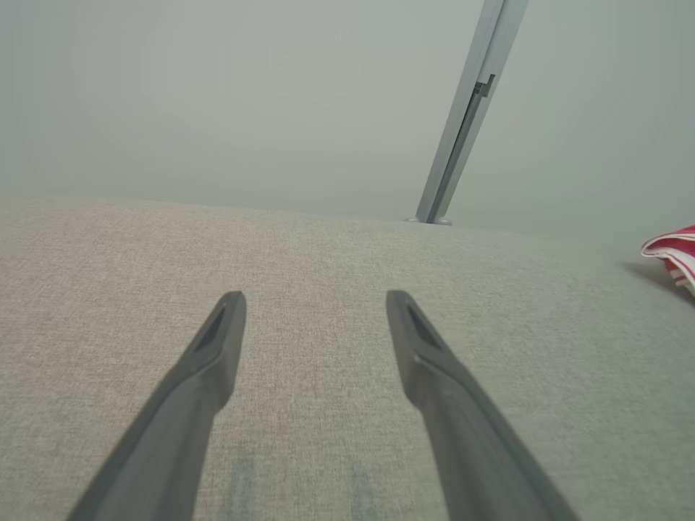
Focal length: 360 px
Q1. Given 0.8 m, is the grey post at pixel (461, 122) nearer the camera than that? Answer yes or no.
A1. Yes.

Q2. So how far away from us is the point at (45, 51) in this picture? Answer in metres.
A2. Looks like 0.447 m.

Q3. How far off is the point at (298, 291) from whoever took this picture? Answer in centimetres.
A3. Its depth is about 24.8 cm.

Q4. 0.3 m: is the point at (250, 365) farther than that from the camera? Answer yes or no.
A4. No.

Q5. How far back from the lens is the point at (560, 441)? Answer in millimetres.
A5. About 185 mm from the camera.

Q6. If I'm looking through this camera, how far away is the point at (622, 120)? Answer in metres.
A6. 0.665 m from the camera.

